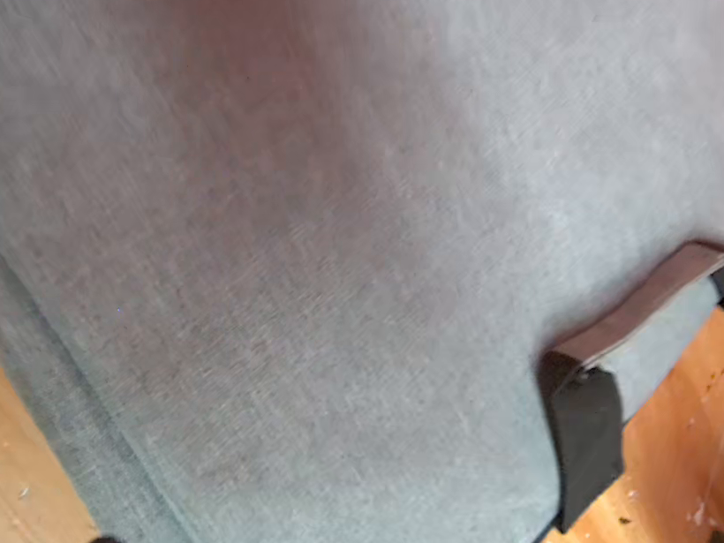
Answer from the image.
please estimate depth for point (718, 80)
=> Depth: 12.1 inches.
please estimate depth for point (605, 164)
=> Depth: 9.4 inches.
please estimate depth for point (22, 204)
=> Depth: 6.0 inches.
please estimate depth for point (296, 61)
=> Depth: 6.8 inches.
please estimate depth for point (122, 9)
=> Depth: 6.0 inches.
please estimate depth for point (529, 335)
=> Depth: 8.5 inches.
